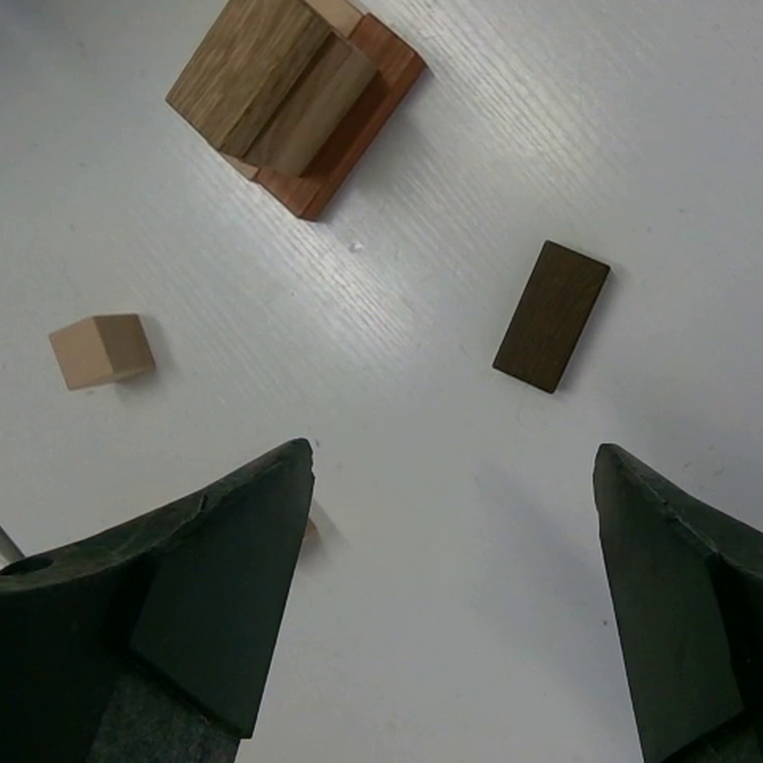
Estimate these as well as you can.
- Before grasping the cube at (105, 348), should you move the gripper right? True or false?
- False
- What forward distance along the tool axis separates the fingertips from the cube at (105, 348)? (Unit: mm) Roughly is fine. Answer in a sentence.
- That'd be 121 millimetres.
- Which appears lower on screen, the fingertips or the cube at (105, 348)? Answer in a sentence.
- The fingertips are lower in the frame.
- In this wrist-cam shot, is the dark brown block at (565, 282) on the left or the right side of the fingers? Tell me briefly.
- Hmm, right.
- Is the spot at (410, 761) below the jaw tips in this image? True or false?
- True.
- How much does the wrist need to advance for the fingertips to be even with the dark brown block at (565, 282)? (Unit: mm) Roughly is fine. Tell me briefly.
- Around 119 millimetres to go.
